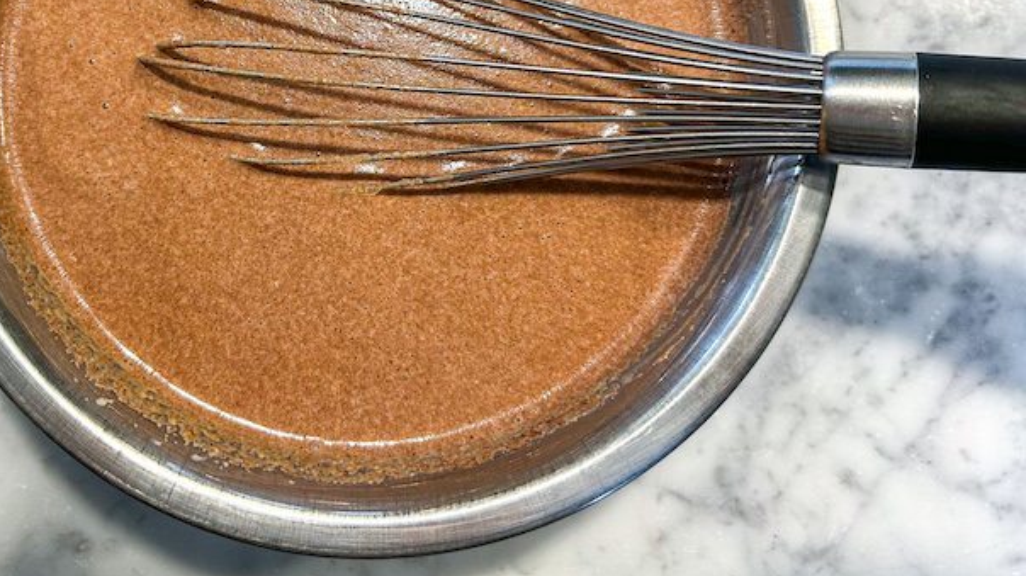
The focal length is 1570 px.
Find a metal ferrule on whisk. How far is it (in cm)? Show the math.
Pixel: (868, 109)
Endpoints: (868, 165), (870, 53)
Apparent size = √((870 − 868)² + (165 − 53)²) = 112 px
True size ≈ 2.5 cm
Distance from the camera = focal length × true size ÷ apparent size = 1570 × 2.5 ÷ 112 = 35.0 cm
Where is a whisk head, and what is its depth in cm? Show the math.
Pixel: (473, 79)
Endpoints: (141, 58), (819, 109)
Apparent size = √((819 − 141)² + (109 − 58)²) = 680 px
True size ≈ 17.0 cm
Distance from the camera = focal length × true size ÷ apparent size = 1570 × 17.0 ÷ 680 = 39.2 cm
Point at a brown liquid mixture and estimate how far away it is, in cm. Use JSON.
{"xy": [316, 255], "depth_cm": 39.1}
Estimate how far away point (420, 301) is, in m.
0.391
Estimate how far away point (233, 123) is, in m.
0.387
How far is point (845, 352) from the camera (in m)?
0.424
